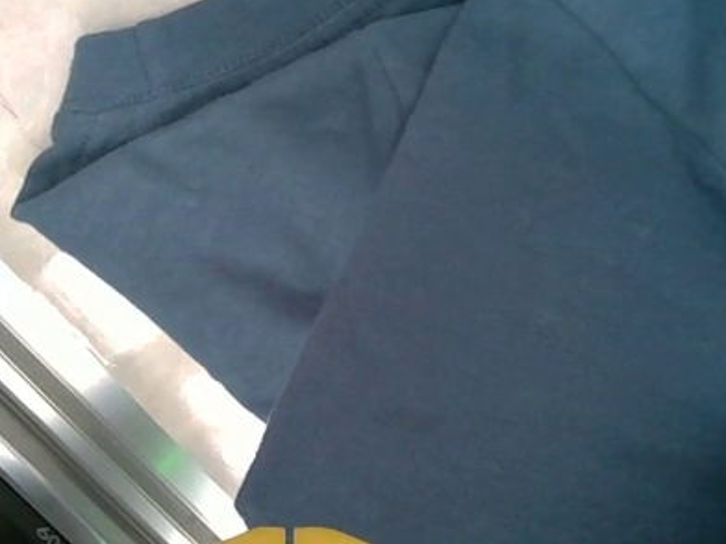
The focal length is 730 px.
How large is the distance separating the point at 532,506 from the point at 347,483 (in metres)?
0.048

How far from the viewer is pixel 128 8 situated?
0.625ft

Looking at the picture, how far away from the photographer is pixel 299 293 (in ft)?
0.643

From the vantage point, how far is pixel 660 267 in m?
0.197

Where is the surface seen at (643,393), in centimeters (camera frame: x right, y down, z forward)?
(7.2, 3.2, 19.5)

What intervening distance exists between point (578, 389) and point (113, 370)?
0.425 feet

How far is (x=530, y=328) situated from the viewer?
194 millimetres

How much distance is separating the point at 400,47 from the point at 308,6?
0.085 feet

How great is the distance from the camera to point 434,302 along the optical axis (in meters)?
0.193

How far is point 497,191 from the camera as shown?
19.5 centimetres

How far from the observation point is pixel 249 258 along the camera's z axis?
19.3cm

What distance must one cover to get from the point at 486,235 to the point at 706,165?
0.192ft

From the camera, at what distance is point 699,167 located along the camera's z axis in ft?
0.644

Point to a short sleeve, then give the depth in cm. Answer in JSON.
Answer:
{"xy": [239, 165], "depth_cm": 18.7}

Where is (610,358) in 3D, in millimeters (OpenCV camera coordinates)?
(64, 23, 195)
